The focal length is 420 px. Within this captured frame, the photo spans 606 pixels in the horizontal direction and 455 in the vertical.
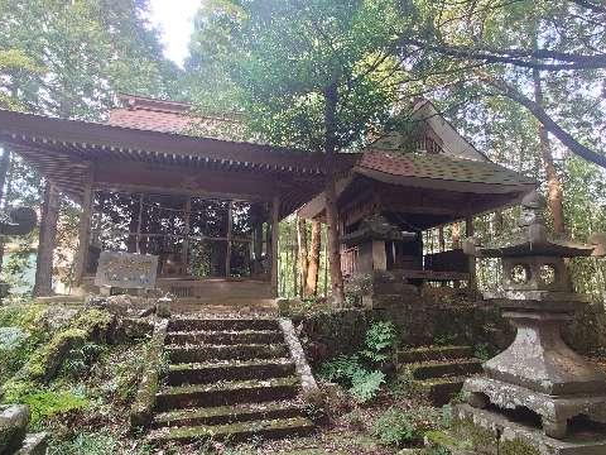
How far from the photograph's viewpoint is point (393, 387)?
7910mm

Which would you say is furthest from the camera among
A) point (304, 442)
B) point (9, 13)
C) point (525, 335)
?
point (9, 13)

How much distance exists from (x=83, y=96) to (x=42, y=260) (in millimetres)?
7110

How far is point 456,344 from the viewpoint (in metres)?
9.36

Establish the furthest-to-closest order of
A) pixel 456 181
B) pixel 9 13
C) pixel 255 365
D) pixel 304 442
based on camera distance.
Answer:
pixel 9 13 > pixel 456 181 > pixel 255 365 > pixel 304 442

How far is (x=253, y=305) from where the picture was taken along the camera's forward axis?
11404mm

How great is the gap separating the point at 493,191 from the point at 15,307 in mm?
12824

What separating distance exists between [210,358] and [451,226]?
66.5 ft

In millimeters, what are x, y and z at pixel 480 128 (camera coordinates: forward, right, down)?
(19612, 8191, -4591)

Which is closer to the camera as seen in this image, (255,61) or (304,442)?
(304,442)

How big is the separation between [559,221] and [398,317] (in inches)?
317

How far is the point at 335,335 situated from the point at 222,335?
7.79 ft

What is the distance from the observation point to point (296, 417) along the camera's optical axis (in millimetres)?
6097

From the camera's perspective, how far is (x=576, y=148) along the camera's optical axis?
6024 millimetres

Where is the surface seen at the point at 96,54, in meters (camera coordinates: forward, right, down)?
(17.05, -8.54, -7.12)

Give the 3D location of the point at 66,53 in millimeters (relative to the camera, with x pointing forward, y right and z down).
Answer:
(16120, -9274, -6795)

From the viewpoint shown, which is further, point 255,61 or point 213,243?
point 213,243

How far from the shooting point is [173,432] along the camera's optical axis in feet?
17.6

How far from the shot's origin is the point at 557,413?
362cm

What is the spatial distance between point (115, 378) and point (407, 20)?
7.50 m

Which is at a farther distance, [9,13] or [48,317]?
[9,13]

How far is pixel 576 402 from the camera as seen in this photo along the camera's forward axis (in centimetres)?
373

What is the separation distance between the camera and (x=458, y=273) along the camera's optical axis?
41.1 feet
